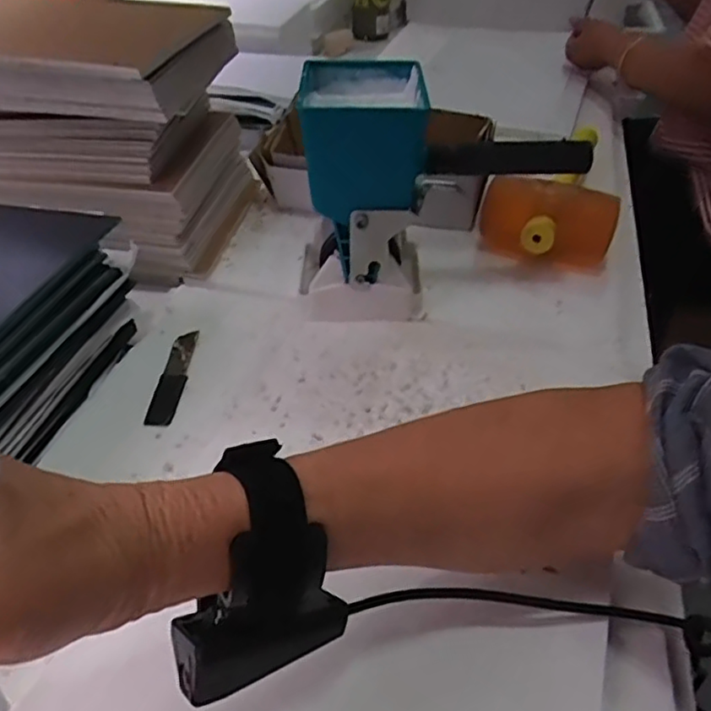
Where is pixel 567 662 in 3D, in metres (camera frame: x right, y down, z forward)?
(0.105, 0.152, 0.315)

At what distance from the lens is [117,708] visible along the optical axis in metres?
0.30

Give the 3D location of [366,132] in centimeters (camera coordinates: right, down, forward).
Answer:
(0.7, -15.6, 44.7)

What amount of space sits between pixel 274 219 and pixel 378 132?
27.6 cm

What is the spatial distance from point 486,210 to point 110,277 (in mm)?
365

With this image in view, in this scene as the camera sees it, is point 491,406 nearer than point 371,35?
Yes

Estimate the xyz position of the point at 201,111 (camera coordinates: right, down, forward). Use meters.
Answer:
(-0.180, -0.284, 0.743)

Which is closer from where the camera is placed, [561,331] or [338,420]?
[338,420]

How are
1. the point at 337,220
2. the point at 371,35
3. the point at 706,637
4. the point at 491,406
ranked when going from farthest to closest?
1. the point at 371,35
2. the point at 337,220
3. the point at 706,637
4. the point at 491,406

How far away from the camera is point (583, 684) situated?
1.016ft

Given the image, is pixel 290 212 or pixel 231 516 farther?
pixel 290 212

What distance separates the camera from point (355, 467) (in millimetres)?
261

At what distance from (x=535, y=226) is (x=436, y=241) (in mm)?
112

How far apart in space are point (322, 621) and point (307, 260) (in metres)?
0.39

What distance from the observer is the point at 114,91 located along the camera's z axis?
531mm

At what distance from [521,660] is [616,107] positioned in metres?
1.01

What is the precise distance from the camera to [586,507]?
28.4 cm

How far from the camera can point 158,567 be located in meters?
0.21

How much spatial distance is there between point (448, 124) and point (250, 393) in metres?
0.46

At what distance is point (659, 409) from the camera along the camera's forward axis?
0.26m

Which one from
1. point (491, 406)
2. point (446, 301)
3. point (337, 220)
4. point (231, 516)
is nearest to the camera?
point (231, 516)

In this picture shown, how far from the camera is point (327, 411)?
45.9 centimetres

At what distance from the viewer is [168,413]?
465 mm
